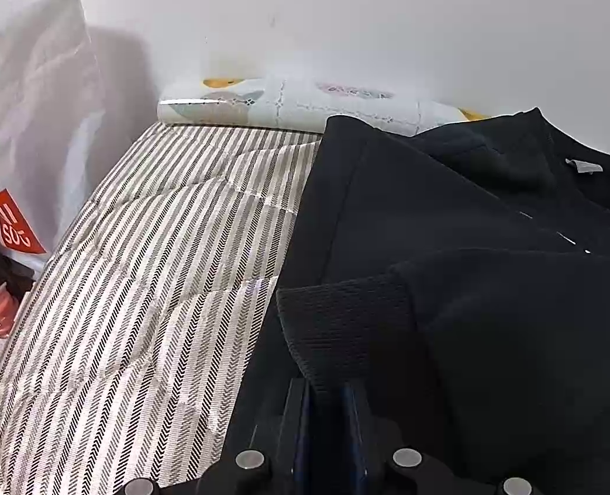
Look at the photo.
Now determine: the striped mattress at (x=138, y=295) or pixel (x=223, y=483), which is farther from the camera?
The striped mattress at (x=138, y=295)
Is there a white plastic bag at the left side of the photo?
Yes, there is.
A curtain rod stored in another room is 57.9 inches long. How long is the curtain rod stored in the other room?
57.9 inches
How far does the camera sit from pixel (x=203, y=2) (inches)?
11.2 inches
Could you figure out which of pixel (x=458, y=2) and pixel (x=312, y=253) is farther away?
Pixel (x=458, y=2)
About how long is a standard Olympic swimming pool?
A standard Olympic swimming pool is 50 metres long.
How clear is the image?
The image is fairly clear, though the fine detail in the black fabric is hard to make out.
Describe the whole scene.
A black long-sleeved garment lies on a striped, quilted surface, with dark gripper parts at the bottom edge of the view. A pale patterned roll rests along the white wall at the back. A white bag with a red patch is on the left.
